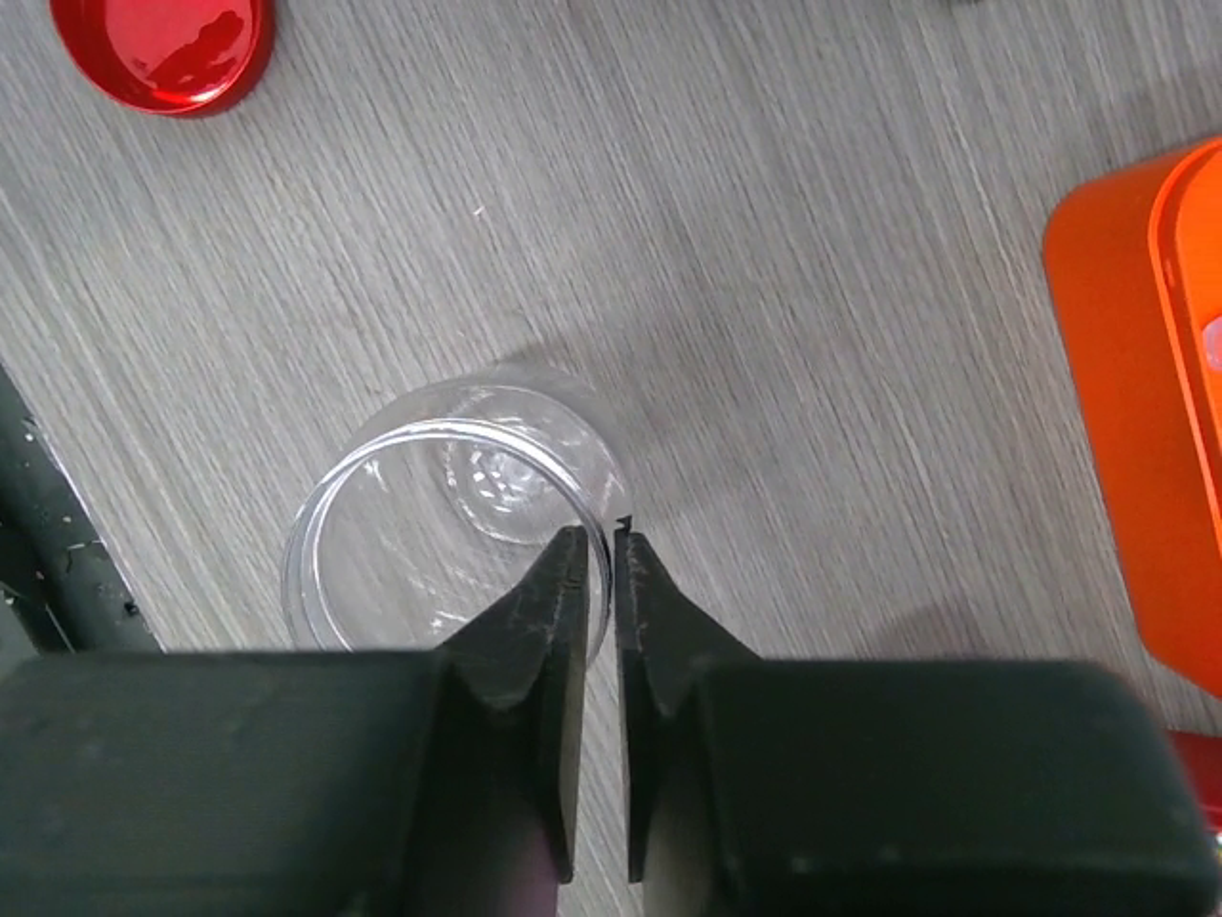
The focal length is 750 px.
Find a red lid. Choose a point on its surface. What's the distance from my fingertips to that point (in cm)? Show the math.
Where the fingertips would meet: pixel (599, 548), depth ≈ 14.9 cm
Red lid: pixel (159, 56), depth ≈ 23.7 cm
Forward = object depth − fingertip depth = 23.7 − 14.9 = 8.8 cm
Right of the fingertips ≈ -14.3 cm
Down from the fingertips ≈ -14.7 cm
Distance = √(forward² + right² + down²) = √(8.8² + (-14.3)² + (-14.7)²) = 22.3 cm
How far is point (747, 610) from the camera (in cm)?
27.3
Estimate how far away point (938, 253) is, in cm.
25.1
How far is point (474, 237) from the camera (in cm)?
25.0
